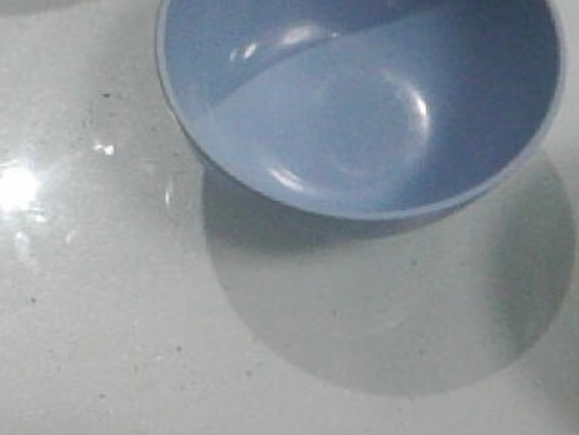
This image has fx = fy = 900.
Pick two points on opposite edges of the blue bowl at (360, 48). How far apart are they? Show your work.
Actual size: about 13.3 cm
Edge pixels: (157, 56), (561, 56)
Size in pixels = 561 - 157 = 404 px
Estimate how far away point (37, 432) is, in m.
0.309
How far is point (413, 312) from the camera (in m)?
0.324
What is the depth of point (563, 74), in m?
0.293
